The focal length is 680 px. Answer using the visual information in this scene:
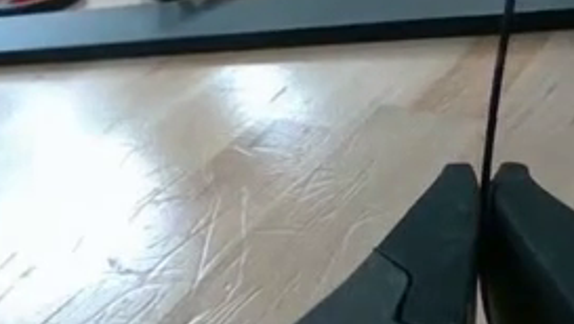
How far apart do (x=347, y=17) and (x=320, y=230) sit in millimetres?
138

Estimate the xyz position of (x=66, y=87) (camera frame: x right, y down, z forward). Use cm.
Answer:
(-10.5, -3.8, 35.3)

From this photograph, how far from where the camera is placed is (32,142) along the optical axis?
0.313m

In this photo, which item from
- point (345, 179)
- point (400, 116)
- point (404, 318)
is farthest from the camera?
point (400, 116)

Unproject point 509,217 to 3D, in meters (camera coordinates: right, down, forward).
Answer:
(0.028, 0.007, 0.083)

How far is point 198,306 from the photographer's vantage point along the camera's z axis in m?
0.199

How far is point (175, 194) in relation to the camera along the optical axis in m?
0.247

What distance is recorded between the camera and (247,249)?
0.695 ft

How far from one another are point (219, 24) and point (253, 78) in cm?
5.6

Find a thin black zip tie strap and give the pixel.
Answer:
(499,64)

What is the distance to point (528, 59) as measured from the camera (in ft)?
0.837

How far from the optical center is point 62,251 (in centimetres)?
23.9

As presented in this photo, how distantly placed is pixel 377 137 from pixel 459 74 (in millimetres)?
48

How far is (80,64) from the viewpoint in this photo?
14.81 inches

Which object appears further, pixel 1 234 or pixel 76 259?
pixel 1 234

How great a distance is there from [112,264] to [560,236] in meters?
0.173

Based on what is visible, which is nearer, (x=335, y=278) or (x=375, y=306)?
(x=375, y=306)

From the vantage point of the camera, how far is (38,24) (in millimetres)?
422
